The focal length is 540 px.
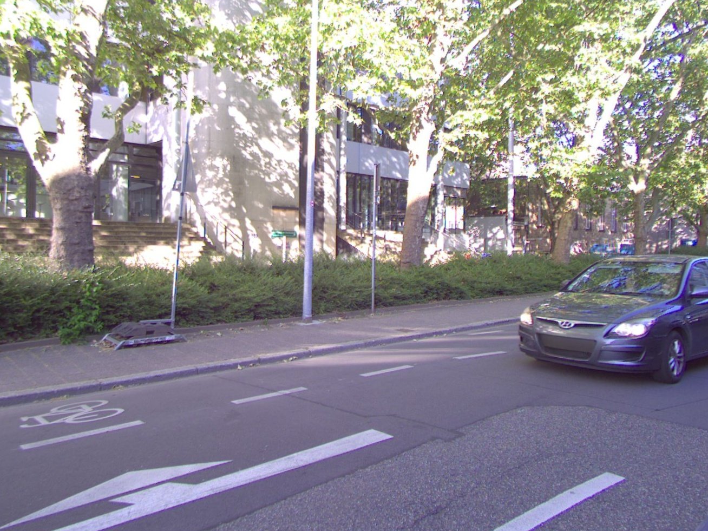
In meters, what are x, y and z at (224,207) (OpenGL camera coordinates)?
(-4.62, 1.99, -18.66)

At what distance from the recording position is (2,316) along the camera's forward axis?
23.0 feet

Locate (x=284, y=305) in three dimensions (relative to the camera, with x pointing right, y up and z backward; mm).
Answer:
(-1385, -743, -10534)

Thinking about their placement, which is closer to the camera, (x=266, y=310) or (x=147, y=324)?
(x=147, y=324)

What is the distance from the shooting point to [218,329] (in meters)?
9.15

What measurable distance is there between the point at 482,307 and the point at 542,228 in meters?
40.7

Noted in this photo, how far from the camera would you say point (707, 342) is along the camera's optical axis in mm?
7144

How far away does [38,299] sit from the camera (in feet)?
23.4

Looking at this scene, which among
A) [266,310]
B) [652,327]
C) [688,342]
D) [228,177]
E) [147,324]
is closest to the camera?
[652,327]

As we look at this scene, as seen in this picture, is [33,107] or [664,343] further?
[33,107]

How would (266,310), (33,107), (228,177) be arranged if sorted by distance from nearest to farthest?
(33,107) < (266,310) < (228,177)

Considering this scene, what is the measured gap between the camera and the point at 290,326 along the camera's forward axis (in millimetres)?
9820

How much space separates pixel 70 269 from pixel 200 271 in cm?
279

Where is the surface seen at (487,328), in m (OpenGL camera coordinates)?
(2.66, -1.21, -11.29)

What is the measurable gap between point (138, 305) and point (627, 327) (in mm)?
6786

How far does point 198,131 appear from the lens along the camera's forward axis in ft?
60.8

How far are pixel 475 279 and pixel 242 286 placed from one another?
25.8 ft

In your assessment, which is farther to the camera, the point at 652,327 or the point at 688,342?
the point at 688,342

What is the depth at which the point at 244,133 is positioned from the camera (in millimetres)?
18989

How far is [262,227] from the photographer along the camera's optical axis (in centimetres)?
1970

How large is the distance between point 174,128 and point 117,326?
12.1 m

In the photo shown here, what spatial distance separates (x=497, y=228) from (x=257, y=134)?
104 ft

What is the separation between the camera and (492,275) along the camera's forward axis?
1643cm
